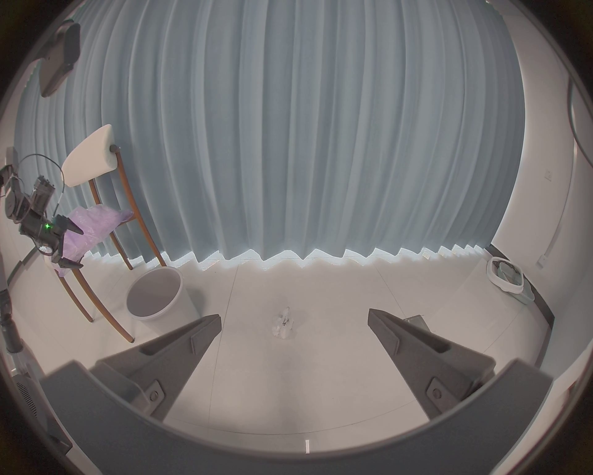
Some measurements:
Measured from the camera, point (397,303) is 657 millimeters away.
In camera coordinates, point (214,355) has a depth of 457 millimeters.
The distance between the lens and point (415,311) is 608 millimeters.
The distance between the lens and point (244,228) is 845 millimeters.
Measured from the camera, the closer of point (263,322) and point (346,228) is point (263,322).
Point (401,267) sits 863 millimeters from the camera.
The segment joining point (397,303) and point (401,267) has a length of 297 millimeters.
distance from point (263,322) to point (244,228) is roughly 490 millimeters
